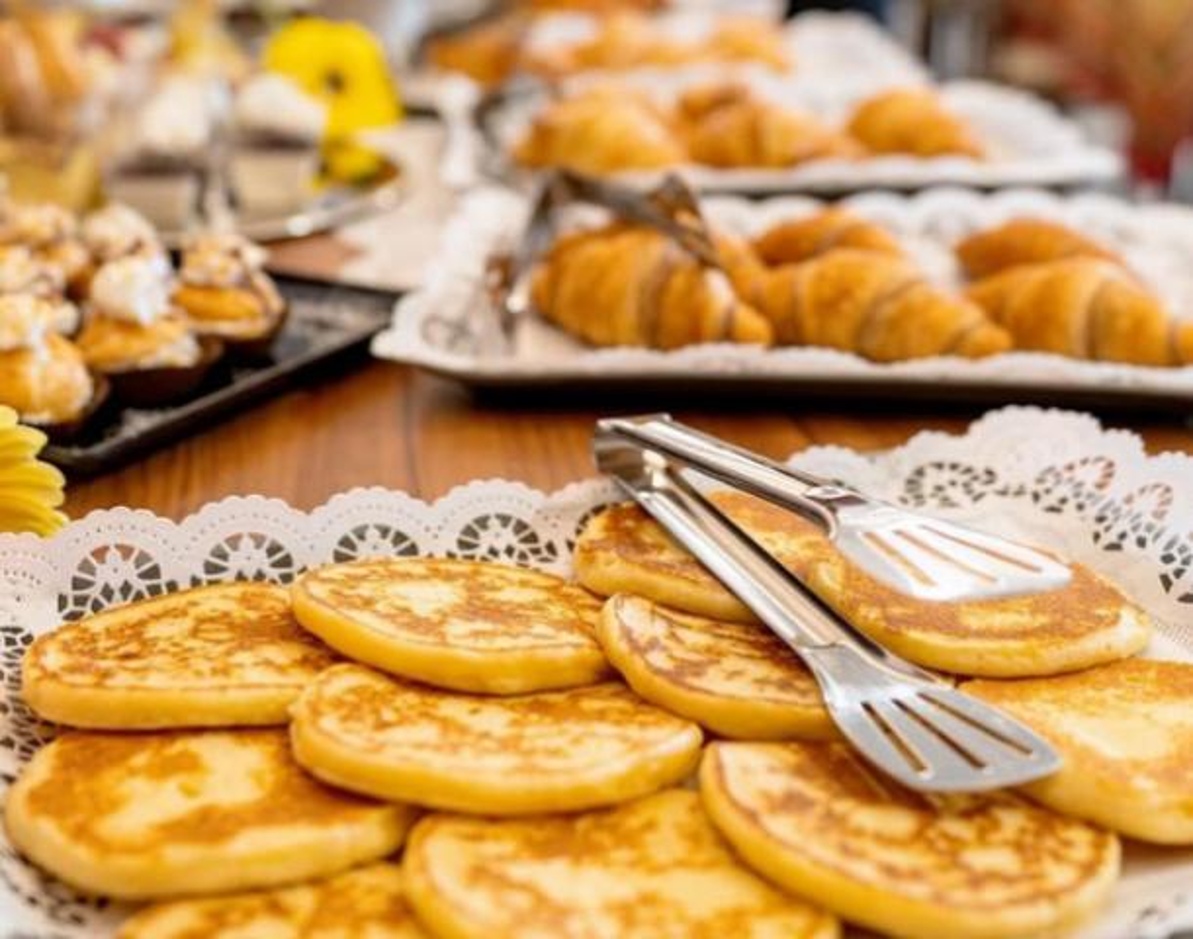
The photo places the spot at pixel (x=1023, y=374) at a depth of 37.5 inches.
The range from the camera to the black baking tray at pixel (x=235, y=384) is 38.4 inches.
Given the croissant at pixel (x=875, y=310) and the perforated serving tongs at pixel (x=861, y=521), the farther one from the lens is the croissant.
The spot at pixel (x=132, y=771) sits 27.4 inches from the camera.
The distance from the camera to the spot at pixel (x=1115, y=787) comes out to 27.0 inches.
